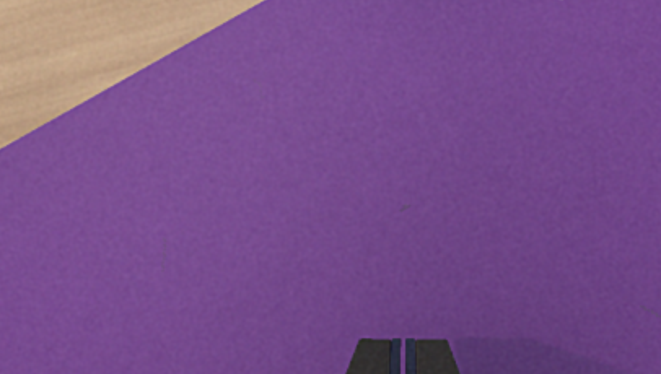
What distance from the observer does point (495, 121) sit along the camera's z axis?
0.172 meters

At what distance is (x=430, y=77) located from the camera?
172 mm

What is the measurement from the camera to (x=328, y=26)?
173 millimetres

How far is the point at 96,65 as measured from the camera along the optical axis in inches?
7.11

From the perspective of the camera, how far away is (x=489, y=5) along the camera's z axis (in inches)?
6.68
